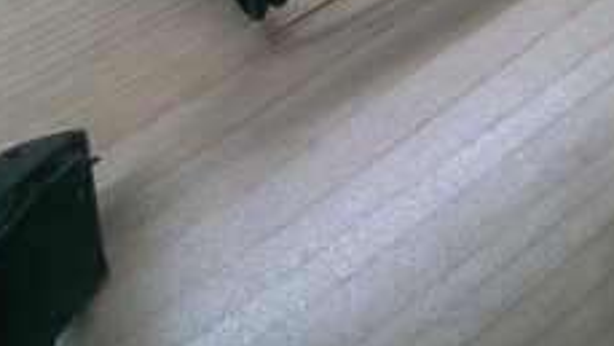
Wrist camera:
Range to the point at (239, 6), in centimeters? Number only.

11.1

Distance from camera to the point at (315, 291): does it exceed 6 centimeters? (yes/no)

Yes.

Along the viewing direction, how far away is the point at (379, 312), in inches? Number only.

3.8

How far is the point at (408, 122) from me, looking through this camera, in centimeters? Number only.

10.8

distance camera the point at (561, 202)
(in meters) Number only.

0.101

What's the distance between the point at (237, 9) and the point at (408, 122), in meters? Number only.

0.042

